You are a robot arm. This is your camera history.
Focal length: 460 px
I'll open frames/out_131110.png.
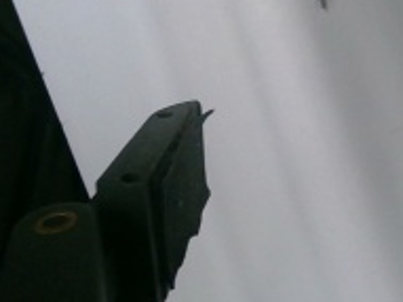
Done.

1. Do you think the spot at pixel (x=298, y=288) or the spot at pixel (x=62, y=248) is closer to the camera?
the spot at pixel (x=62, y=248)
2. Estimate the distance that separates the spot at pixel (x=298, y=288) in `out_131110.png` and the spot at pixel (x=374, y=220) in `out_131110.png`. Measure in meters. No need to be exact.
0.07 m
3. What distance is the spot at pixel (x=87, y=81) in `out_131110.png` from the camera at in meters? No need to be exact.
0.33 m
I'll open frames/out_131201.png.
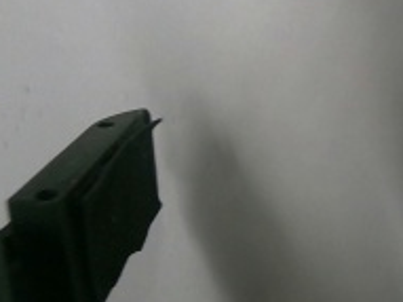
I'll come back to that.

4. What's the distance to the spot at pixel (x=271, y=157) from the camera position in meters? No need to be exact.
0.11 m
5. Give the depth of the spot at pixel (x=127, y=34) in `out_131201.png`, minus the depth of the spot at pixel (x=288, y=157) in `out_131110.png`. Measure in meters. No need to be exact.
-0.19 m
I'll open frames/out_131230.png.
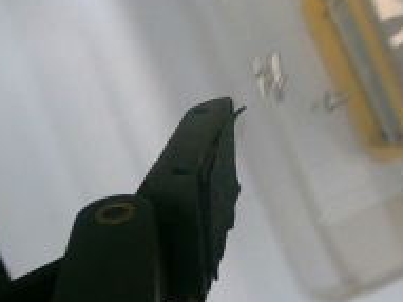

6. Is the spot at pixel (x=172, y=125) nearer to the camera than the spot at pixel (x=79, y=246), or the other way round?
the spot at pixel (x=79, y=246)
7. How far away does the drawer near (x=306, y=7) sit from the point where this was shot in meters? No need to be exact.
0.39 m
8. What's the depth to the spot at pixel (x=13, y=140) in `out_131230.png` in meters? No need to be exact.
0.43 m
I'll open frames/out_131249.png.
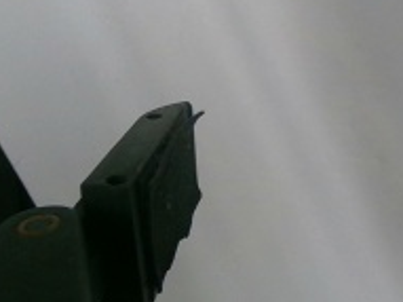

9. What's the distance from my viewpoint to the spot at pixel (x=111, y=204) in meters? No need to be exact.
0.07 m
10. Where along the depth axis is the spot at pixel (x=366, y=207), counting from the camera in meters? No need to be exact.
0.22 m
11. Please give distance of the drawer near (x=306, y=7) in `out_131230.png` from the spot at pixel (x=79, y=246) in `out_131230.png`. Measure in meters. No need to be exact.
0.37 m
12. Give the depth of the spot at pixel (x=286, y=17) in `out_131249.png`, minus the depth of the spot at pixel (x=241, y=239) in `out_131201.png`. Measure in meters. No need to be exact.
0.10 m
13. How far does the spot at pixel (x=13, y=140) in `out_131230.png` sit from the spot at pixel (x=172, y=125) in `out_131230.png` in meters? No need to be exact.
0.13 m
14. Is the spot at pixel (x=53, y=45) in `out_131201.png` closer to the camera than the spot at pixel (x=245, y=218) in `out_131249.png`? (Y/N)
Y
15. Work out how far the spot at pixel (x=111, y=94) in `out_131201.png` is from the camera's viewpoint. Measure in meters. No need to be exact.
0.12 m
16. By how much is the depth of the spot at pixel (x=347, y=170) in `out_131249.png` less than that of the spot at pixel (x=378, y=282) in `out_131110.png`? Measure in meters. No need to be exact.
0.09 m
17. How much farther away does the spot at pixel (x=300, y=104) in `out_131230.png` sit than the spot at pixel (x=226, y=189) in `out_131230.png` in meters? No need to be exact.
0.32 m
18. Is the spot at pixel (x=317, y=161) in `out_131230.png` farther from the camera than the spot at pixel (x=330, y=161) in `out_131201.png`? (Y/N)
Y
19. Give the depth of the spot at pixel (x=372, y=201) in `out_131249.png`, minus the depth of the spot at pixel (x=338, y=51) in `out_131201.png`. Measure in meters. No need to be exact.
0.11 m
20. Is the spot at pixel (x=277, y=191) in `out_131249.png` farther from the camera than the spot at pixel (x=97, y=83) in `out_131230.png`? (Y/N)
N
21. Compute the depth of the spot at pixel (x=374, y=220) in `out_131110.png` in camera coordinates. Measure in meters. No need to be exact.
0.31 m
